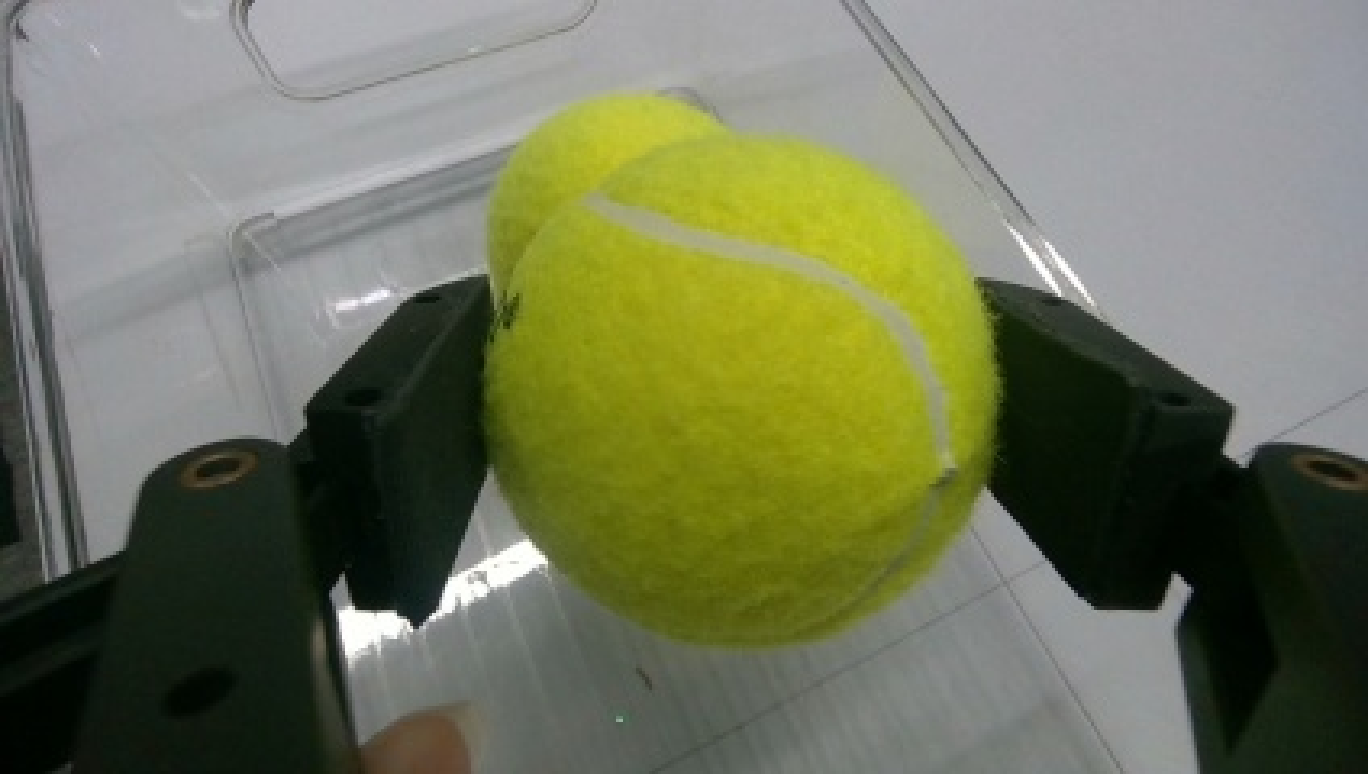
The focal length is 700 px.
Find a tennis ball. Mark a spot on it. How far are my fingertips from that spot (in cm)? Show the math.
Where the fingertips would meet: pixel (714, 356), depth: about 10.8 cm
Tennis ball: pixel (743, 378), depth: about 5.9 cm
Ahead = object depth - fingertip depth = 5.9 - 10.8 = -4.9 cm
Right of the fingertips: about 0.0 cm
Down from the fingertips: about 0.4 cm
Distance = sqrt(ahead^2 + right^2 + down^2) = sqrt((-4.9)^2 + 0.0^2 + 0.4^2) = 4.9 cm
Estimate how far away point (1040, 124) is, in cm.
23.5
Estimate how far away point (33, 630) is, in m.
0.064
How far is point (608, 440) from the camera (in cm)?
6.3
